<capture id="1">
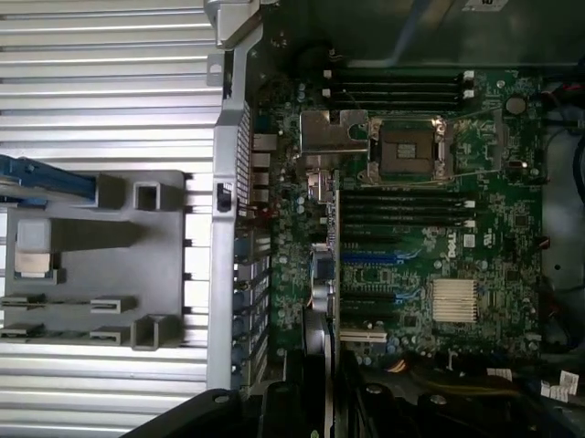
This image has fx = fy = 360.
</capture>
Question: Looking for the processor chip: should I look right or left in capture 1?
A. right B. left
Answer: A. right

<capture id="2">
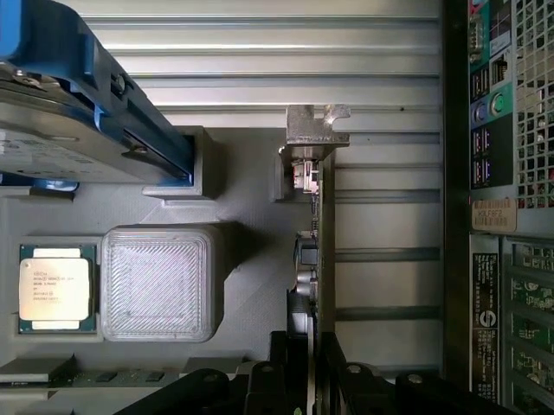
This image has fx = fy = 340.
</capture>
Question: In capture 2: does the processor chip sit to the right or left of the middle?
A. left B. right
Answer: A. left

